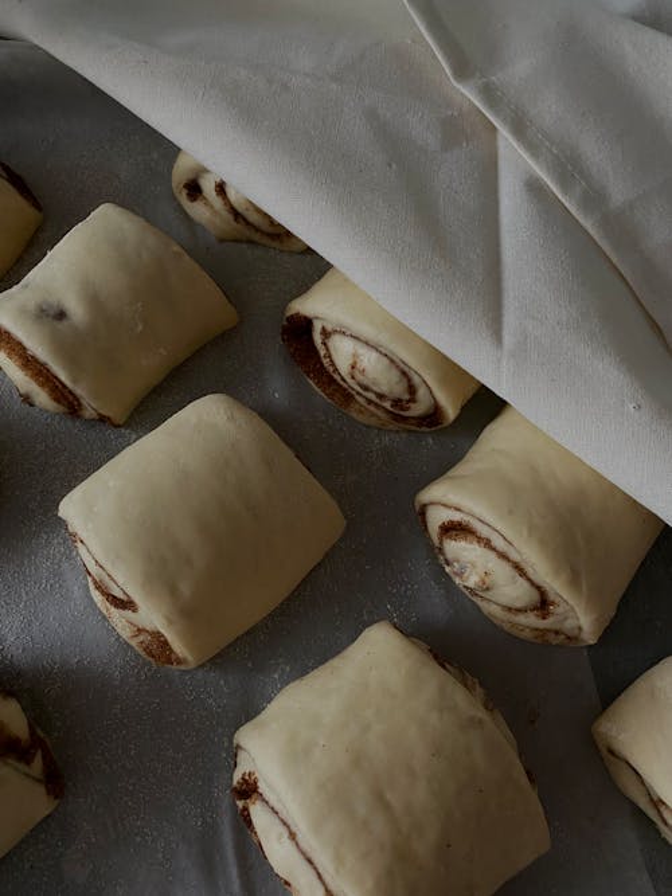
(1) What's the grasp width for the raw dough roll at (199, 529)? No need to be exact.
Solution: approx. 5 cm
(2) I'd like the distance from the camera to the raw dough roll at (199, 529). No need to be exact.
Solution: approx. 31 cm
